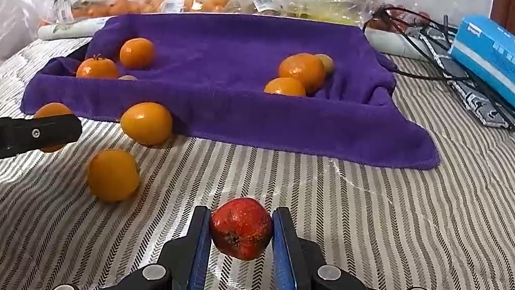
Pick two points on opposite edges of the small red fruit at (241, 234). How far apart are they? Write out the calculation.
Real size ≈ 2.5 cm
Endpoints: (241, 197), (241, 260)
Size in the image = 260 - 197 = 63 px
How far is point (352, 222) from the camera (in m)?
0.17
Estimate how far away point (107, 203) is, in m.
0.18
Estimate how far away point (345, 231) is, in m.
0.16
